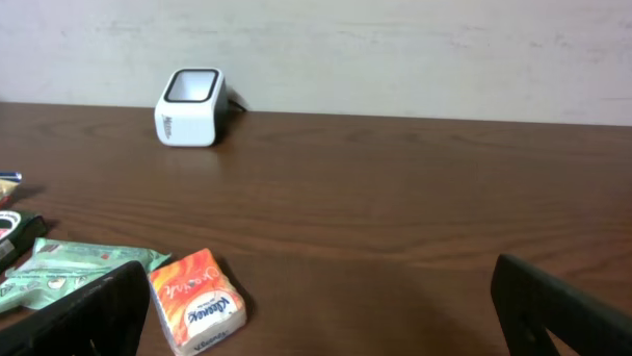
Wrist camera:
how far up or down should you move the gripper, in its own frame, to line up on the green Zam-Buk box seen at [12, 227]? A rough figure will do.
The TCP, moving up or down in the gripper frame to center on the green Zam-Buk box seen at [12, 227], needs to go 113mm down.
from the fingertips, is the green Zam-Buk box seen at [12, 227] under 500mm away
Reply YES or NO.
YES
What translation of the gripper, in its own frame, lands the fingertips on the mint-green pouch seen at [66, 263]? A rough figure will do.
Measured from the fingertips in the end effector's frame, the mint-green pouch seen at [66, 263] lies 206mm to the left, 116mm down and 145mm forward.
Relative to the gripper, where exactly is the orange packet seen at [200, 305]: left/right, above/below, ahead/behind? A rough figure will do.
Move 81mm to the left, 117mm down and 103mm forward.
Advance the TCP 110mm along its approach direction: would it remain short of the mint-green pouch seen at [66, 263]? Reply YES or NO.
YES
